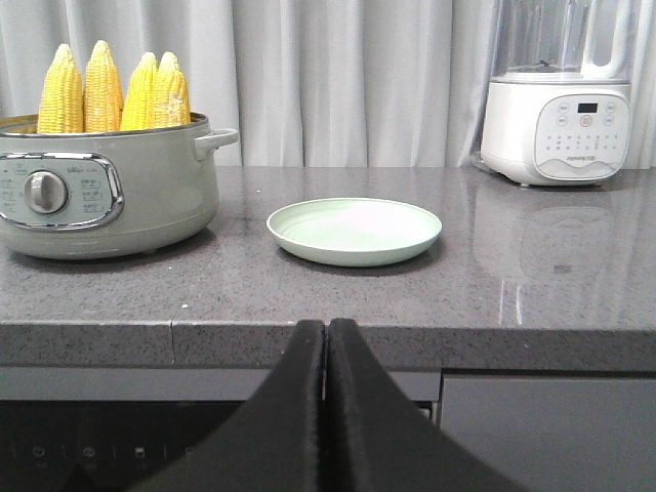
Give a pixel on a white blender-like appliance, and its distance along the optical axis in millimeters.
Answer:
(559, 114), 774 millimeters

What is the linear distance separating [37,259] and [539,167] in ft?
2.311

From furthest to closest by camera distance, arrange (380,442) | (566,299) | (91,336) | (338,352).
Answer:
(566,299) > (91,336) > (338,352) > (380,442)

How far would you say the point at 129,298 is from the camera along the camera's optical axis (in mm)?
459

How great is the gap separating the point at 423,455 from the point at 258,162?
0.997 meters

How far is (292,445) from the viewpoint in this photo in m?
0.068

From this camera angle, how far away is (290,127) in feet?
3.272

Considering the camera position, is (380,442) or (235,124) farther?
(235,124)

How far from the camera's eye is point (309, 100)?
0.997 metres

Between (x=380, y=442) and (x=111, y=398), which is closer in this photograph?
(x=380, y=442)

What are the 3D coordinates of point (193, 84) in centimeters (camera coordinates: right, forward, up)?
(-25.9, 97.7, 28.4)

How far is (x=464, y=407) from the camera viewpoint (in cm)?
45.1

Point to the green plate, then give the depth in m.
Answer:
(354, 231), 0.612 m

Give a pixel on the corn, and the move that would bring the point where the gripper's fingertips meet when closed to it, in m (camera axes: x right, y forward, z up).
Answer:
[114, 86], offset (-0.269, 0.522, 0.214)

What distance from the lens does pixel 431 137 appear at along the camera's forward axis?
39.55 inches

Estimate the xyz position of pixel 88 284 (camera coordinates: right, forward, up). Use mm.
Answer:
(-228, 486, -50)

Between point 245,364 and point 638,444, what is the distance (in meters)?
0.359

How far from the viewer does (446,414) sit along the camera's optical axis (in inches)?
17.92

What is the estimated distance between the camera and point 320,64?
0.973m

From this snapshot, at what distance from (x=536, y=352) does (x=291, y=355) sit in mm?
377
